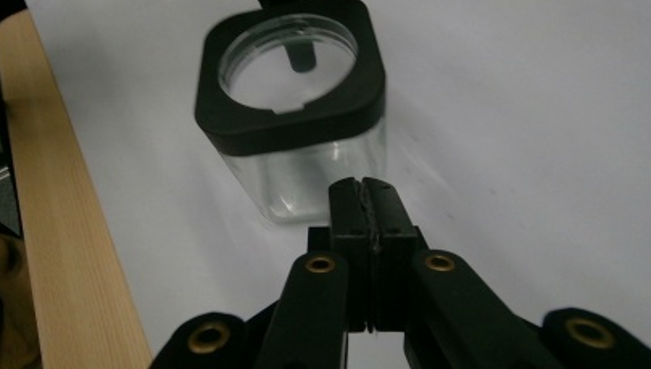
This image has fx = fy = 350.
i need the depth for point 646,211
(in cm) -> 17.0 cm
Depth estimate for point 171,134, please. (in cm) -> 24.2 cm
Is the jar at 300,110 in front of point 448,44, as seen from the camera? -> Yes
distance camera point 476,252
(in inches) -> 6.8 in
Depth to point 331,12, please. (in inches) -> 5.9 in
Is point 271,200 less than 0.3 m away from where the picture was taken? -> Yes
